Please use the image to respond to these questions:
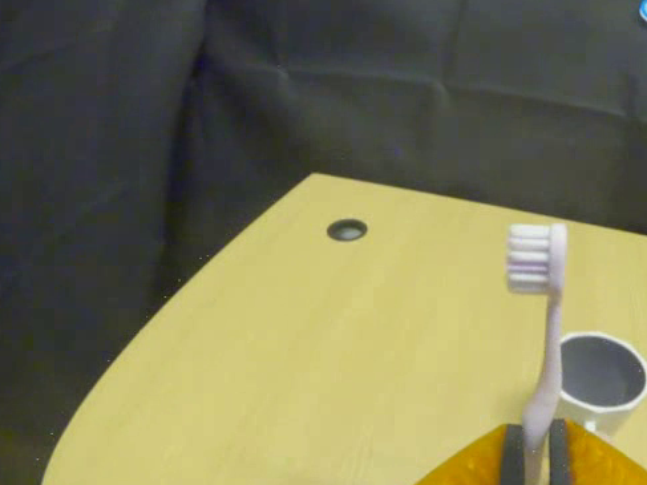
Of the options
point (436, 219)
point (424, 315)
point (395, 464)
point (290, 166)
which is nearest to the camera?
point (395, 464)

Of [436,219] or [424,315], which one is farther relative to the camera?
[436,219]

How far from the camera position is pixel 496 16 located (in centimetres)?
52.8

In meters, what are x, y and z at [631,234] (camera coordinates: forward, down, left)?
(0.545, -0.016, -0.483)

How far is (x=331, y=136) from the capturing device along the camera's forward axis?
0.79 meters

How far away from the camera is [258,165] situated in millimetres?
915

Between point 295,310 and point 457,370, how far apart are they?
20.1cm

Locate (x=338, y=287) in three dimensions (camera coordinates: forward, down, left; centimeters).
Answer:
(52.1, 6.1, -1.7)

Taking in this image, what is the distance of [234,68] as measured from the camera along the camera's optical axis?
81.0cm

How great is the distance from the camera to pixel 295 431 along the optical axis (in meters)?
0.36

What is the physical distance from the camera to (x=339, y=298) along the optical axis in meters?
0.50

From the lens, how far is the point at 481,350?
15.88 inches

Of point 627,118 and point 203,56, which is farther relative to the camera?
point 203,56

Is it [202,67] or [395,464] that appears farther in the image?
[202,67]

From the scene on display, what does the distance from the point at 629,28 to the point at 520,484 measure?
2.198ft

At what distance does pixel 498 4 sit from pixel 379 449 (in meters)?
0.67

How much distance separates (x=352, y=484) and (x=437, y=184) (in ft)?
1.92

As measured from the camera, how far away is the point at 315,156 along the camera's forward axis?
0.83 meters

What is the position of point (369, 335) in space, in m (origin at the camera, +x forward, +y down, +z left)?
(0.446, 0.111, -0.046)

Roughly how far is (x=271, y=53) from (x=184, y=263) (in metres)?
0.66

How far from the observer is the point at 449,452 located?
0.31 m

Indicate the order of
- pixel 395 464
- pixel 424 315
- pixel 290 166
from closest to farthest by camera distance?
pixel 395 464
pixel 424 315
pixel 290 166

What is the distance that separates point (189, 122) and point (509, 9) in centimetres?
73.2
